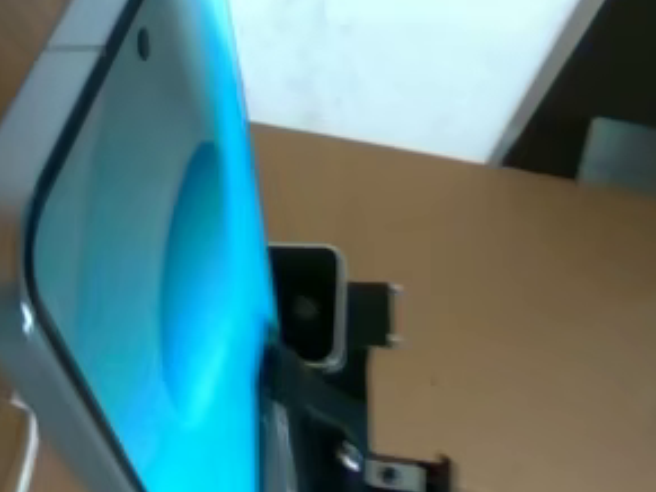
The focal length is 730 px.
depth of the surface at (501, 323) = 39.3 inches
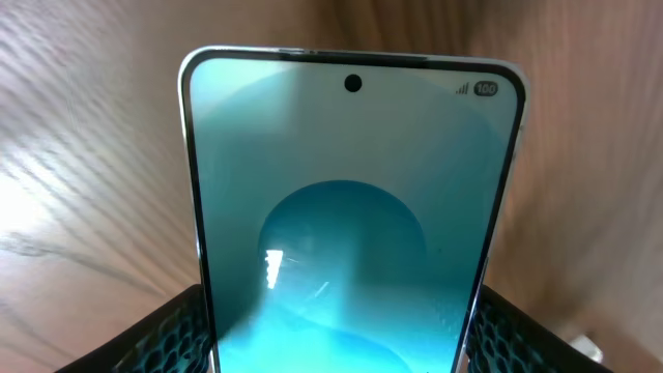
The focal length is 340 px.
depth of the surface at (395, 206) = 3.0 inches
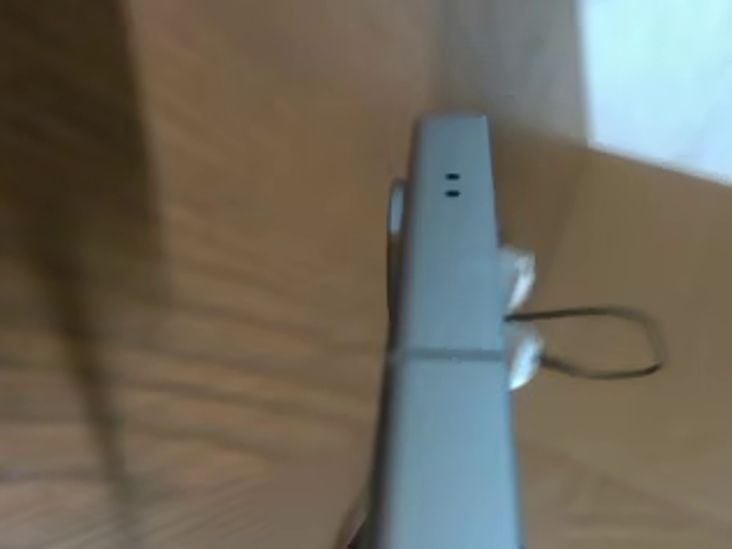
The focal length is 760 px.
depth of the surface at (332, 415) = 14.7 inches
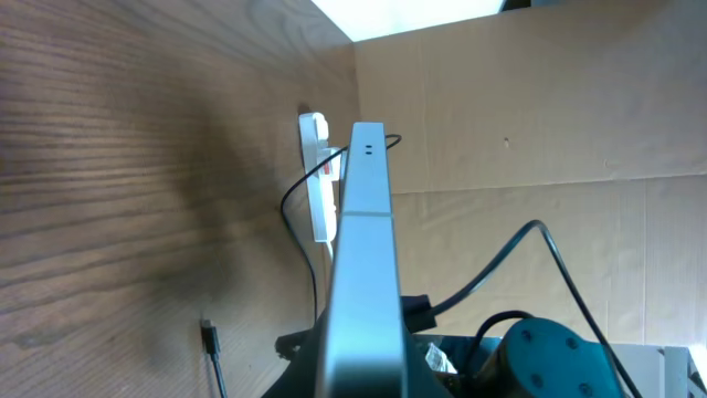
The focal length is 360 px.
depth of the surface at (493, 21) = 33.4 inches
